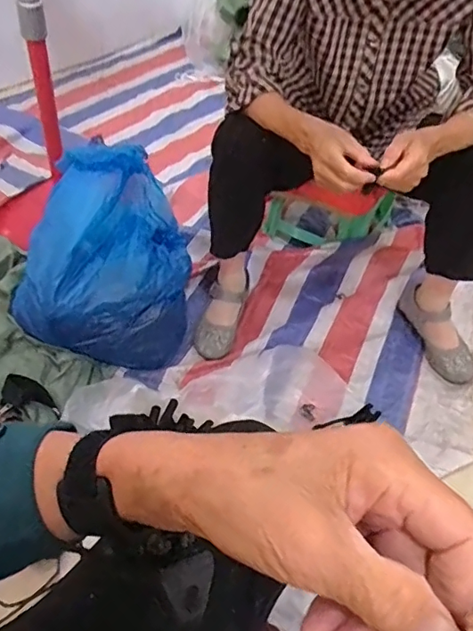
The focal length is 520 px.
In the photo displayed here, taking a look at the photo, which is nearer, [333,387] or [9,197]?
[333,387]

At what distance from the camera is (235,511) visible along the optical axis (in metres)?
0.180

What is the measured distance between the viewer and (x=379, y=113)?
3.381ft

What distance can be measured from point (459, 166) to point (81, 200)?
68.7cm

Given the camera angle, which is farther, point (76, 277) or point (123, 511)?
point (76, 277)

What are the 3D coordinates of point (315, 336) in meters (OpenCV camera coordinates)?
(0.174, 0.048, 1.186)

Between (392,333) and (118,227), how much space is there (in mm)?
641

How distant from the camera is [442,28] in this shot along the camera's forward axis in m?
0.893

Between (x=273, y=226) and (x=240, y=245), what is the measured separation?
0.335 meters

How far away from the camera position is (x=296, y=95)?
3.515ft

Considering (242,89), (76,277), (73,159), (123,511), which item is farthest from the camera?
(73,159)

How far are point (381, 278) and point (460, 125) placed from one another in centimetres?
53.7

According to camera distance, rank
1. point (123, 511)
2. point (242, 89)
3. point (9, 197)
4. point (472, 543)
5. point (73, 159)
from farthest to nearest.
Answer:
point (9, 197), point (73, 159), point (242, 89), point (123, 511), point (472, 543)

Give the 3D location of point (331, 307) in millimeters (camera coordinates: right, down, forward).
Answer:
(211, -15, 1201)

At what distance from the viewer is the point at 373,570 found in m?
0.165

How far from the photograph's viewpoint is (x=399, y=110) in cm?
108.4

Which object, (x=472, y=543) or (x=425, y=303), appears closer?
(x=472, y=543)

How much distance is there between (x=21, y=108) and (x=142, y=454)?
2103 mm

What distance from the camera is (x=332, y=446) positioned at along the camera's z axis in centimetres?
18.5

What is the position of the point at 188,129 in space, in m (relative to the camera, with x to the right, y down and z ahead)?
(-0.169, -0.635, 1.854)

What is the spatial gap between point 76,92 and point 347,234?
126.7cm

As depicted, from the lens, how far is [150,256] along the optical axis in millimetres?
1027

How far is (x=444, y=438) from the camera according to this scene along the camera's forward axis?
3.360 ft
